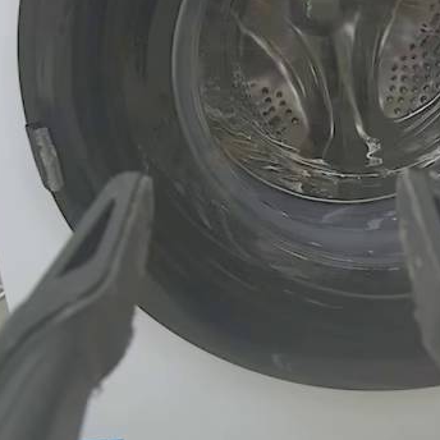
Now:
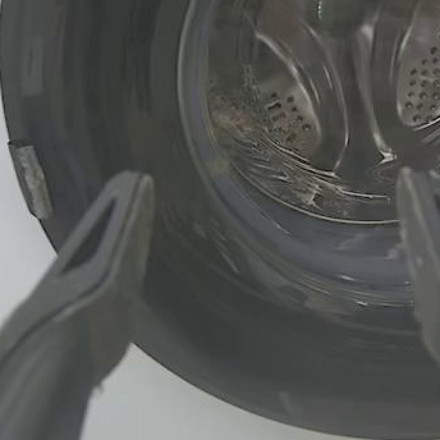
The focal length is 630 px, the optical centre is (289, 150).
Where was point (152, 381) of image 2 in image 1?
[160, 345]
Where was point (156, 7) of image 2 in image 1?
[155, 6]
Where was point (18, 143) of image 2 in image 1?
[34, 125]
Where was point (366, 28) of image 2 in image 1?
[348, 27]
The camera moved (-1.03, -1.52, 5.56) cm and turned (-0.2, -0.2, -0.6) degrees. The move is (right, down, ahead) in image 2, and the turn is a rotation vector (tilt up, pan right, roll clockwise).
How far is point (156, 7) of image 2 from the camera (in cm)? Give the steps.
Match in image 1: (155, 6)
Lens distortion: small
Without the rotation = (155, 6) rotated by (0.2, 0.2, 0.6) degrees = (159, 2)
Shift in y = 2 - 7 = -5 px, too small to triangulate
Estimated depth ≈ 36.4 cm
